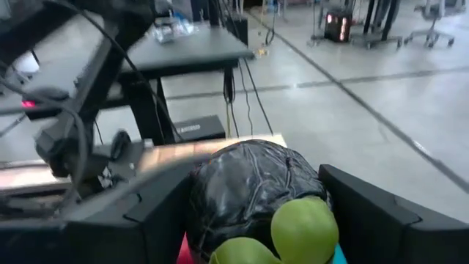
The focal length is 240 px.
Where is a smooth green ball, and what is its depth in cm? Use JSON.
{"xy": [303, 226], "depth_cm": 6.9}
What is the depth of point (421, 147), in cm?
186.9
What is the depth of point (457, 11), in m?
3.741
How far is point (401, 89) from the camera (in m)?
2.718
